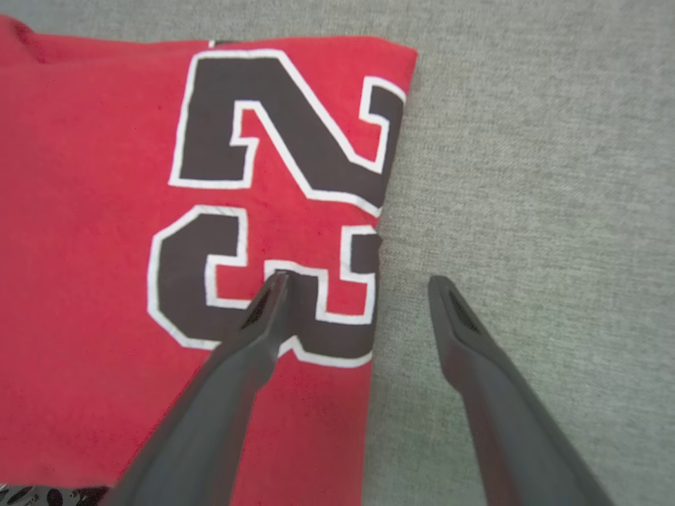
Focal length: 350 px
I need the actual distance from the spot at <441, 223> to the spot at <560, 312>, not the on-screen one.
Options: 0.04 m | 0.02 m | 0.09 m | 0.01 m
0.04 m
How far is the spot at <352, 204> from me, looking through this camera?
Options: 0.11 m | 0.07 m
0.11 m
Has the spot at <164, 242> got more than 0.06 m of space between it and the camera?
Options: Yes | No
Yes
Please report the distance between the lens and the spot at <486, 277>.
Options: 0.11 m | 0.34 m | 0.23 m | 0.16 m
0.11 m
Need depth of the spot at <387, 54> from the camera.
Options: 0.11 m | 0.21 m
0.11 m
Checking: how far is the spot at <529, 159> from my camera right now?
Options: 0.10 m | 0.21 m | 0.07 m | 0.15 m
0.10 m
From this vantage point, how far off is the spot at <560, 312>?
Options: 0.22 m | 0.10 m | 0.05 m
0.10 m
